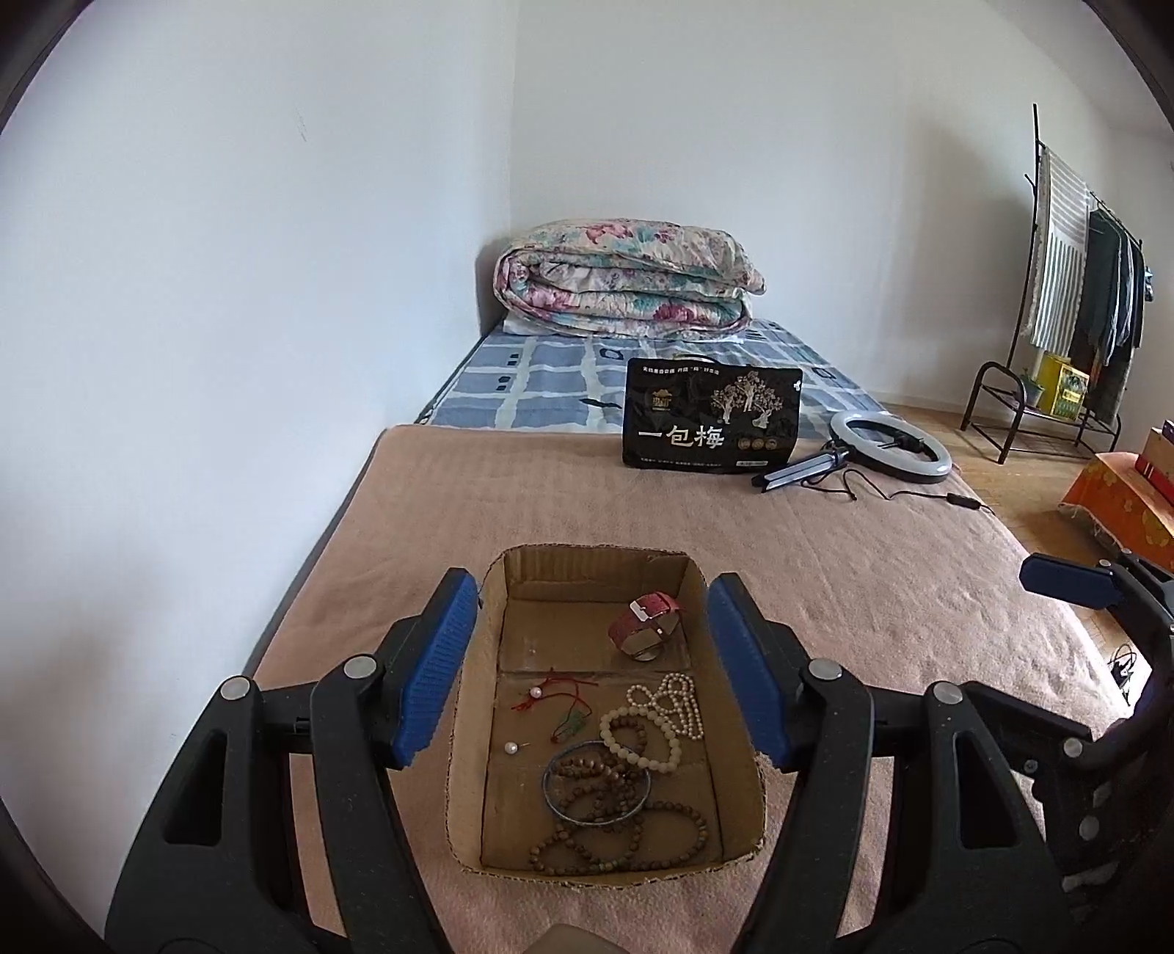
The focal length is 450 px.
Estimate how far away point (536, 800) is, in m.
0.232
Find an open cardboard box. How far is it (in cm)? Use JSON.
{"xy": [595, 567], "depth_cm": 37.8}
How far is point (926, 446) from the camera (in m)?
0.685
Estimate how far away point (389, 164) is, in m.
0.512
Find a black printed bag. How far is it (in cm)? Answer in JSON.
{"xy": [712, 419], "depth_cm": 56.7}
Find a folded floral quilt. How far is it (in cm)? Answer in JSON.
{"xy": [624, 279], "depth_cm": 113.7}
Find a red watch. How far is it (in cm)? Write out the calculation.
Pixel: (646, 624)
Edge pixels: (621, 652), (672, 597)
Size in the image = √((672 - 621)² + (652 - 597)²) = 75 px
Actual size ≈ 5.5 cm
Distance = focal length · actual size / size in the image = 450 · 5.5 / 75 = 33.0 cm
